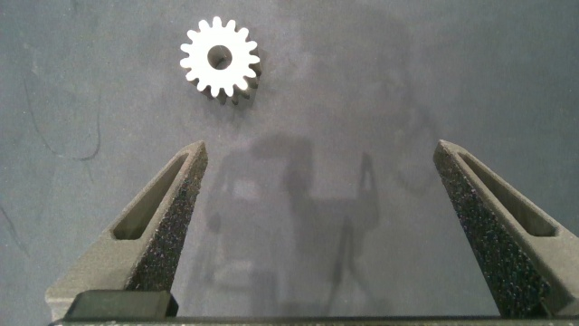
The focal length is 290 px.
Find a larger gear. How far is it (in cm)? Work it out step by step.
Location: (220, 46)
Edge pixels: (191, 43), (256, 74)
Span in the image = √((256 − 191)² + (74 − 43)²) = 72 px
Physical span ≈ 4.6 cm
Distance = focal length × physical span / span in the image = 290 × 4.6 / 72 = 18.5 cm
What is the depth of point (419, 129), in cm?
23.3
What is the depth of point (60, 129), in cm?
21.1
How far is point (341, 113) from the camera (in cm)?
22.7
